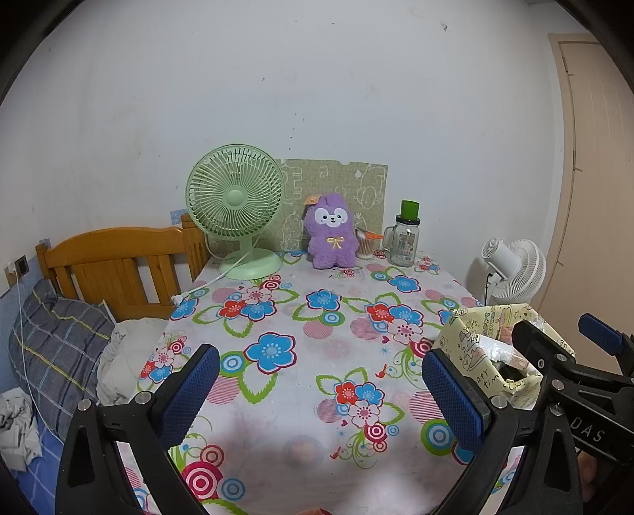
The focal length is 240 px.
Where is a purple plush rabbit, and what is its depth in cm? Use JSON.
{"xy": [333, 244], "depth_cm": 63.6}
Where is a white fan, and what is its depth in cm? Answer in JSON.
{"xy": [518, 262], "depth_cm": 69.0}
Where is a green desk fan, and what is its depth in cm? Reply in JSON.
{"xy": [234, 195], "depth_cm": 45.1}
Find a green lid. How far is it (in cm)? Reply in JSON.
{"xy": [408, 206], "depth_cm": 62.0}
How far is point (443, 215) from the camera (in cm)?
78.2
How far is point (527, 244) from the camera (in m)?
0.685
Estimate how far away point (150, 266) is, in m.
0.686
